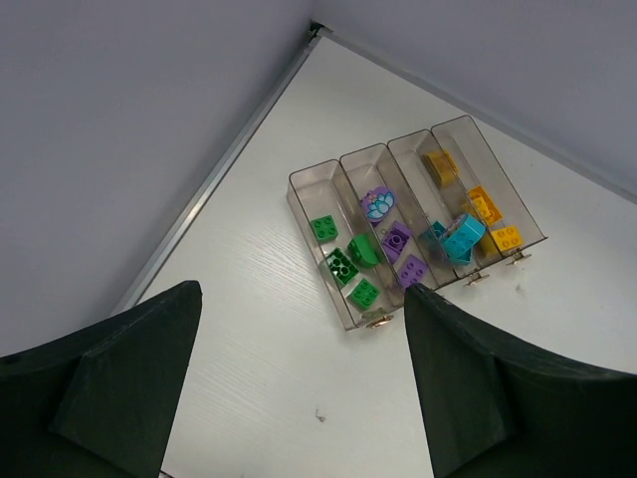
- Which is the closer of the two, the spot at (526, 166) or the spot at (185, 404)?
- the spot at (185, 404)
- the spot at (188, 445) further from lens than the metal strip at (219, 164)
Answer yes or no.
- no
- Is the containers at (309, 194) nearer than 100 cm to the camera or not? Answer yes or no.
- yes
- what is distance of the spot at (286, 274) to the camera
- ~55.4 cm
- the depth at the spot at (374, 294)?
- ~53.2 cm
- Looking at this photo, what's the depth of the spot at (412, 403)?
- ~52.1 cm
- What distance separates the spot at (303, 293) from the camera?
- ~54.8 cm
